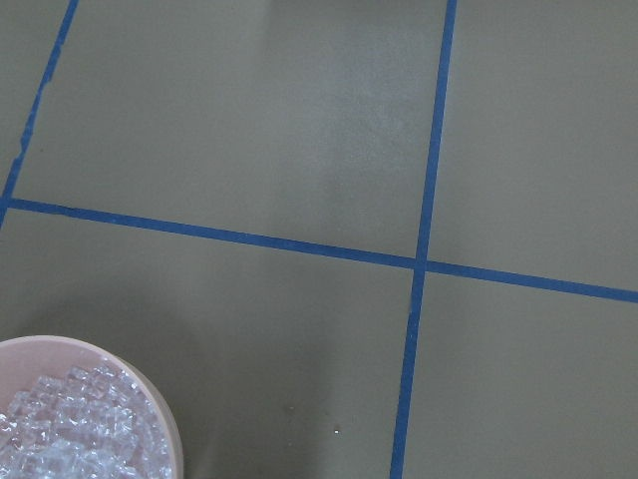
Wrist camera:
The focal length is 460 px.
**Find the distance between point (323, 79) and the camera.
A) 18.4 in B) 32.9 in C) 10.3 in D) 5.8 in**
A

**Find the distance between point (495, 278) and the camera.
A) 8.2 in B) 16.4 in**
B

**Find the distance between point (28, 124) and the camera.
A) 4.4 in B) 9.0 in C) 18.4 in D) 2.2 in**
C

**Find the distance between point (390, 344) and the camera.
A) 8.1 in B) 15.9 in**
B

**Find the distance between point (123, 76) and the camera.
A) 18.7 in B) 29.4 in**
A

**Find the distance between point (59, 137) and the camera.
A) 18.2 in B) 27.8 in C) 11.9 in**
A

